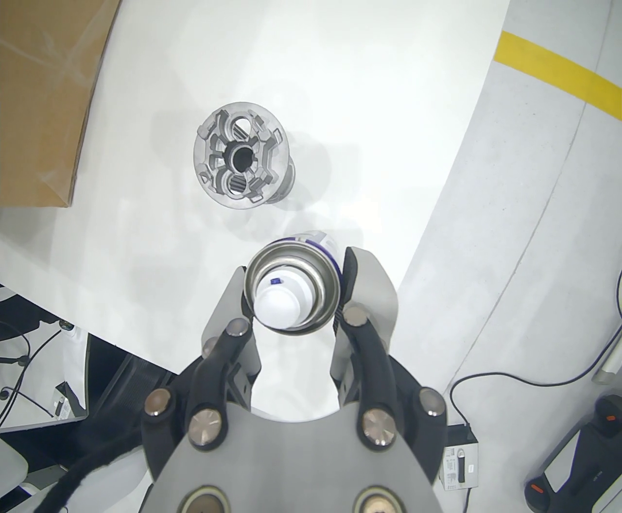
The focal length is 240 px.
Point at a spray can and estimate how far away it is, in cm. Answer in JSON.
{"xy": [292, 282], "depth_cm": 8.7}
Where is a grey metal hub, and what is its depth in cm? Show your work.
Pixel: (243, 162)
Edges: (228, 104), (254, 206)
Apparent size = sqrt((254 - 228)^2 + (206 - 104)^2) = 105 px
Real size ≈ 5.6 cm
Distance from the camera = focal length * real size / apparent size = 240 * 5.6 / 105 = 12.8 cm
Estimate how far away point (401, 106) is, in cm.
16.7
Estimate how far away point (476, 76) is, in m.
0.156
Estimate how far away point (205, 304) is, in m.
0.220
